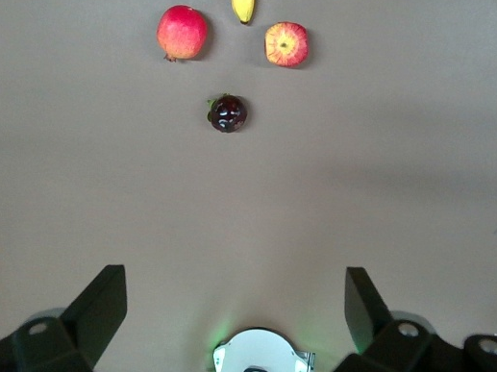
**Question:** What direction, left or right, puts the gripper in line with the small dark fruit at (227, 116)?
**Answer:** left

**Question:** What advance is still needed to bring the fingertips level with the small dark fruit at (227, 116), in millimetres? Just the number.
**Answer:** 433

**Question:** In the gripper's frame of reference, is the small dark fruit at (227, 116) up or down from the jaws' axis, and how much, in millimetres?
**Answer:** up 70

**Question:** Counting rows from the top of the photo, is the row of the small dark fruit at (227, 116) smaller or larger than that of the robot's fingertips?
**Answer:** smaller

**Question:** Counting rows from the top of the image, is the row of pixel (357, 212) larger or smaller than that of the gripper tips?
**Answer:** smaller

